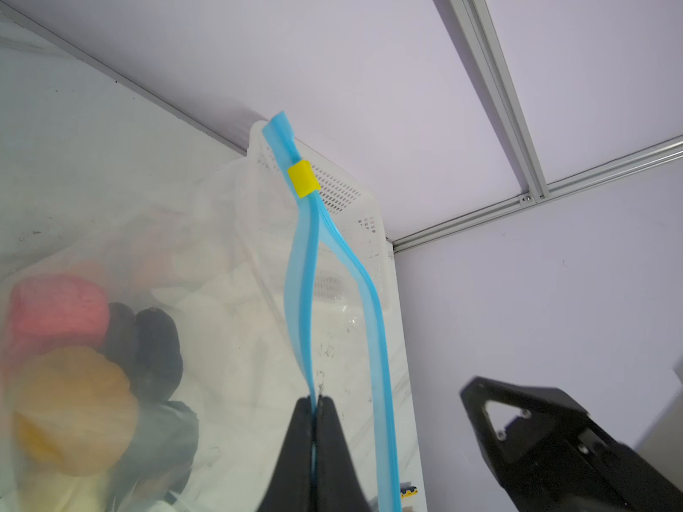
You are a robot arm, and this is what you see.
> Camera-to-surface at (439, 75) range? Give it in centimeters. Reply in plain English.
Depth: 44.9 cm.
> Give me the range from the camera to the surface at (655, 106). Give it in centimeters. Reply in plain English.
Approximately 54.1 cm.
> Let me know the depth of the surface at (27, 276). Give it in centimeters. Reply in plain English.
It's about 25.2 cm away.
